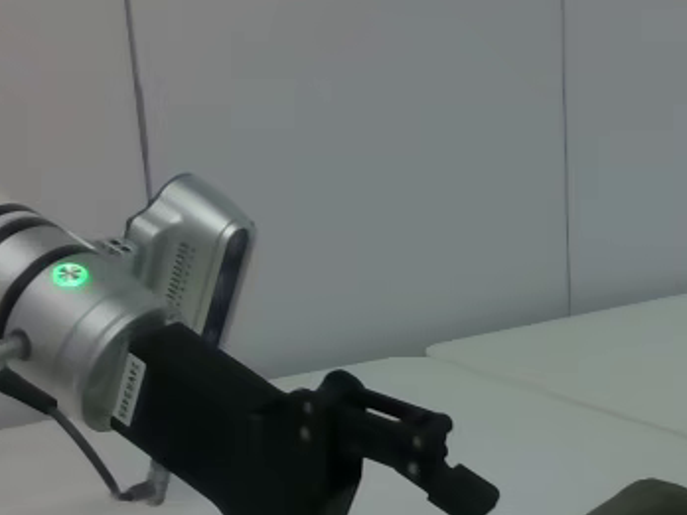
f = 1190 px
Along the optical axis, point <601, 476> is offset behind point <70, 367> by 18 cm.
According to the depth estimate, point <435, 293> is 104 cm from the camera.
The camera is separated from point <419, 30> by 99 cm.
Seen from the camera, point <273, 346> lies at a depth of 97 cm.
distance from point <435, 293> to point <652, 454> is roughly 37 cm
